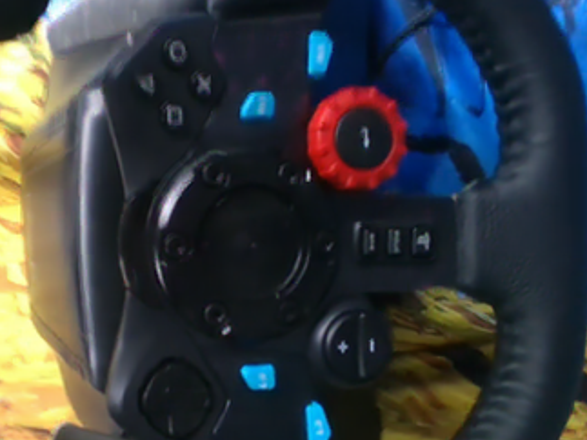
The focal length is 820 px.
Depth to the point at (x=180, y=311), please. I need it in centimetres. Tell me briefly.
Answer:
About 27.7 centimetres.
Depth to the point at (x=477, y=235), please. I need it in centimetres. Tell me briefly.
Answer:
About 31.1 centimetres.
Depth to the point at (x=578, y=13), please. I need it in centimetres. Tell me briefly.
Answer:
About 39.6 centimetres.
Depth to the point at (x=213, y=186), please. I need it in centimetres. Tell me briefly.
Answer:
About 27.7 centimetres.
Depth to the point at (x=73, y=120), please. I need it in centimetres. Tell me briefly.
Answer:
About 33.6 centimetres.
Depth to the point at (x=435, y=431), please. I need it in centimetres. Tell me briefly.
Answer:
About 43.0 centimetres.
